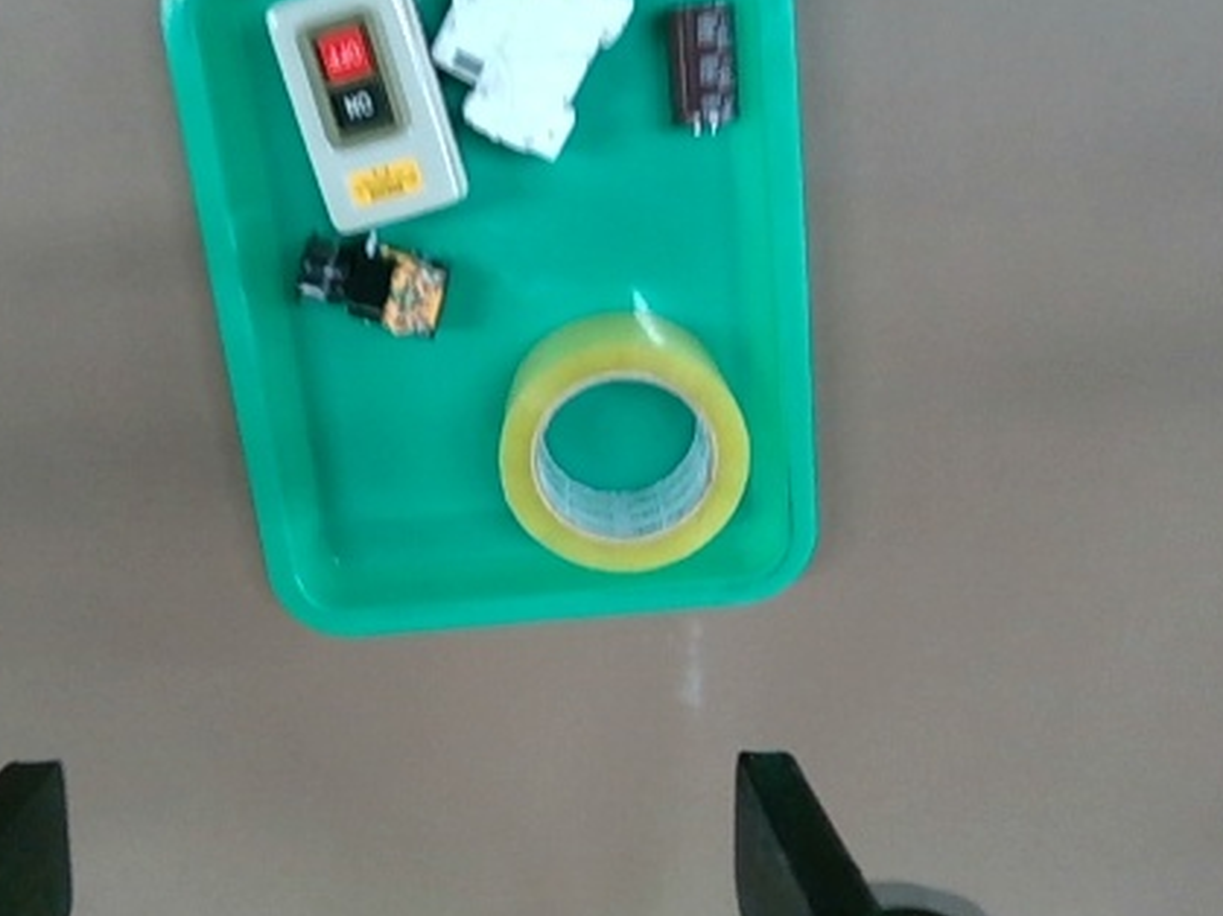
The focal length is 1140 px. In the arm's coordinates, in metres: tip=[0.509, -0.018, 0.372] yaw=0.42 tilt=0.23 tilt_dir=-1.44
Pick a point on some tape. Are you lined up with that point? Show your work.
Tape: at (626, 444)
Going straight down, the gripper lands at: (509, 232)
Error right in the picture: about 0.056 m
Error up in the picture: about -0.106 m
Picture right, in the arm's axes = (cos(yaw), sin(yaw)) = (cos(0.42), sin(0.42)) = (0.913, 0.408)
Picture up, in the arm's axes = (-sin(yaw), cos(yaw)) = (-0.408, 0.913)
Move = error right * picture right + error up * picture up = 0.056 * (0.913, 0.408) + (-0.106) * (-0.408, 0.913) = (0.094, -0.074) m
Goal = tip + move = (0.509, -0.018) + (0.094, -0.074) = (0.603, -0.092) m
Length of the move = sqrt(0.094^2 + (-0.074)^2) = 0.120 m
Lined up (within 0.02 m)? 0.120 >= 0.02, so no
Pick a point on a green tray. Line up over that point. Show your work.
Green tray: at (383, 456)
Going straight down, the gripper lands at: (509, 232)
Error right in the picture: about -0.063 m
Error up in the picture: about -0.112 m
Picture right, in the arm's axes = (cos(yaw), sin(yaw)) = (cos(0.42), sin(0.42)) = (0.913, 0.408)
Picture up, in the arm's axes = (-sin(yaw), cos(yaw)) = (-0.408, 0.913)
Move = error right * picture right + error up * picture up = -0.063 * (0.913, 0.408) + (-0.112) * (-0.408, 0.913) = (-0.012, -0.128) m
Goal = tip + move = (0.509, -0.018) + (-0.012, -0.128) = (0.497, -0.146) m
Length of the move = sqrt((-0.012)^2 + (-0.128)^2) = 0.129 m
Already lined up (within 0.02 m)? 0.129 >= 0.02, so no
